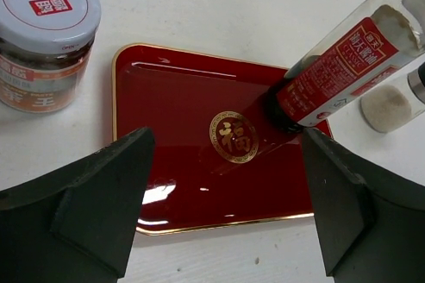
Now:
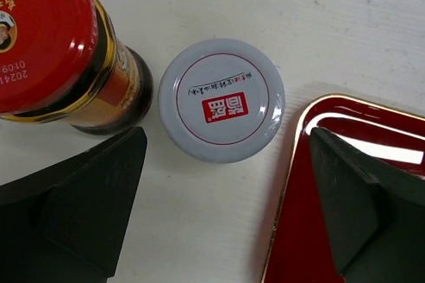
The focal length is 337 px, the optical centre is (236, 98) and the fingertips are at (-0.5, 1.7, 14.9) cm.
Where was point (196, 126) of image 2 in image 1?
[28, 17]
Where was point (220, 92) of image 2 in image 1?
out of view
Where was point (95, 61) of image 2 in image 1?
out of view
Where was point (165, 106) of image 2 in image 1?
out of view
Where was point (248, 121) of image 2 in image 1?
[73, 15]
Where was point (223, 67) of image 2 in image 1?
out of view
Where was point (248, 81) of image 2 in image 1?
out of view
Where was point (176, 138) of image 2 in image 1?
[9, 27]
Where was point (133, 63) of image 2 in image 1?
out of view
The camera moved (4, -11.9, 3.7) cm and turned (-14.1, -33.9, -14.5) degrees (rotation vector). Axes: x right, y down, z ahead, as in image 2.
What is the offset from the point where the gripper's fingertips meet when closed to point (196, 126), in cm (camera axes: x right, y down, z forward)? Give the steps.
Match in image 1: (28, 17)
Lens distortion: small
With the camera's turn undone = (28, 17) rotated by (14.1, 33.9, 14.5) degrees = (275, -85)
Parallax in y = -85 - 126 = -211 px
Pixels from centre = -85 - 98 = -183 px
Depth = (focal length · move down - pixels from centre · move ahead) / parallax = (337 · (-11.9) - (-183) · 3.7) / (-211) = (-4010.3 - (-677.1)) / (-211) = -3333.2 / (-211) = 15.8 cm
Right of the camera = (x - centre x) · depth / focal length = (196 - 236) · 15.8 / 337 = -1.9 cm
Down from the camera = (y - centre y) · depth / focal length = (126 - 98) · 15.8 / 337 = 1.3 cm
From the fingertips = (right, down, depth) - fingertips = (-1.9, 1.3, 15.8) - (-0.5, 1.7, 14.9) = (-1.4, -0.4, 0.9) cm
Between the fingers? maybe
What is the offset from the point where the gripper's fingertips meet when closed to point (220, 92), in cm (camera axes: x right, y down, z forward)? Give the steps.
Match in image 1: out of view, so can't triangulate
Estimated depth ≈ 16.2 cm
Right of the camera = (x - centre x) · depth / focal length = (220 - 236) · 16.2 / 337 = -0.8 cm
Down from the camera = (y - centre y) · depth / focal length = (92 - 98) · 16.2 / 337 = -0.3 cm
From the fingertips = (right, down, depth) - fingertips = (-0.8, -0.3, 16.2) - (-0.5, 1.7, 14.9) = (-0.3, -2.0, 1.3) cm
Between the fingers? no
